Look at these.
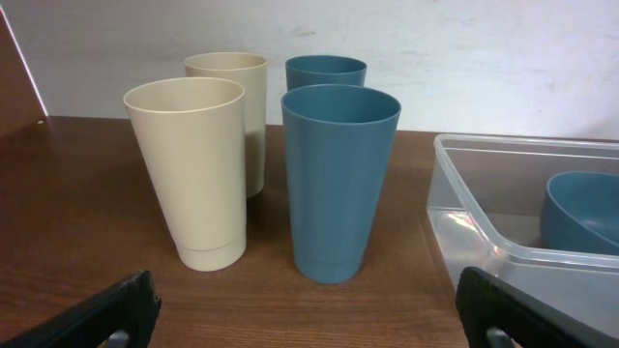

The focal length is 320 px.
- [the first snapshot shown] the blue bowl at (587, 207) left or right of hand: right
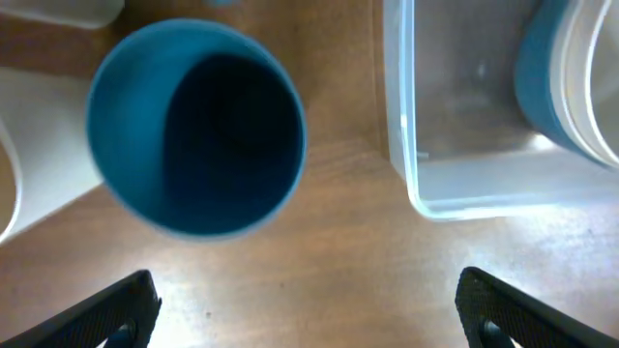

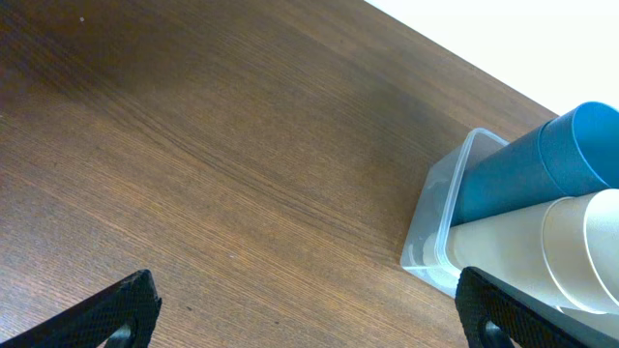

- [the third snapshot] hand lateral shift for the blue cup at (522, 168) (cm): 20.5 to the right
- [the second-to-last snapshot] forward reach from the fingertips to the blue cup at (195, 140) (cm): 14.7
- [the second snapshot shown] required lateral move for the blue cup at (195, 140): left
